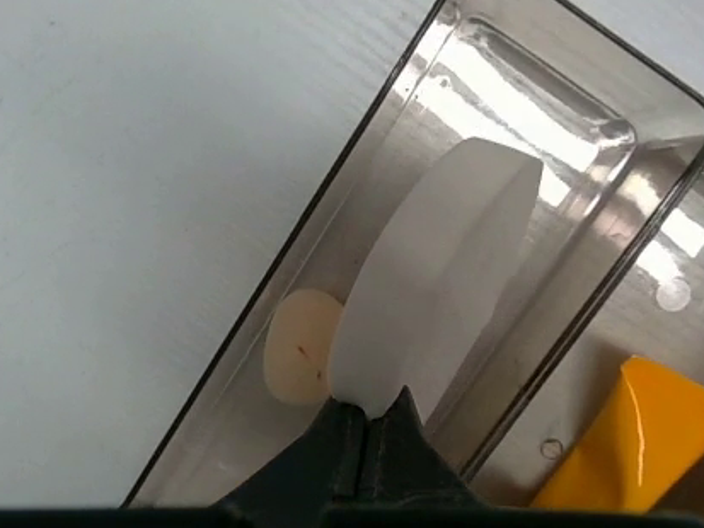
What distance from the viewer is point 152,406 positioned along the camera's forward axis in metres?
0.257

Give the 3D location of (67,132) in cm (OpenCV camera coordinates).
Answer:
(-10.0, -4.6, 24.7)

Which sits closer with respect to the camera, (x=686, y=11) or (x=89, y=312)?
(x=686, y=11)

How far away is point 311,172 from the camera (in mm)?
239

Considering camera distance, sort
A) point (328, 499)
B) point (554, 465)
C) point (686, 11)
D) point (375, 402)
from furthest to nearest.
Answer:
point (554, 465)
point (686, 11)
point (375, 402)
point (328, 499)

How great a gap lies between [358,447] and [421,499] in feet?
0.075

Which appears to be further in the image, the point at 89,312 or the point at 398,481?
the point at 89,312

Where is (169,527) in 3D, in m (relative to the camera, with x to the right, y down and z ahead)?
(-0.009, 0.013, 0.034)

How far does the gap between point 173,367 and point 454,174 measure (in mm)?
160

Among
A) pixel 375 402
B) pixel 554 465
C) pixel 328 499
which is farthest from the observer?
pixel 554 465

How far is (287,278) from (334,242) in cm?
2.2

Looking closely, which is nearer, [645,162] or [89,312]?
[645,162]

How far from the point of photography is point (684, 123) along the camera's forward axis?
200mm

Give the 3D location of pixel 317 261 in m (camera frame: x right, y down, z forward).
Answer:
(-0.012, 0.000, 0.242)

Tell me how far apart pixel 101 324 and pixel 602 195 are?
18.8cm

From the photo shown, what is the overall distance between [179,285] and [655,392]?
0.169 meters

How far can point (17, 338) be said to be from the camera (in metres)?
0.260

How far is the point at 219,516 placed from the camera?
4.0cm

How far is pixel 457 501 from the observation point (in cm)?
7.9

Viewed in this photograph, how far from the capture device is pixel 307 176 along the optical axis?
23.9 cm

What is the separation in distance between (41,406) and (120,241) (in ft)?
0.242

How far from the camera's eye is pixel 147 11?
0.782 feet

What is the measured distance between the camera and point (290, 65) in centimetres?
23.5
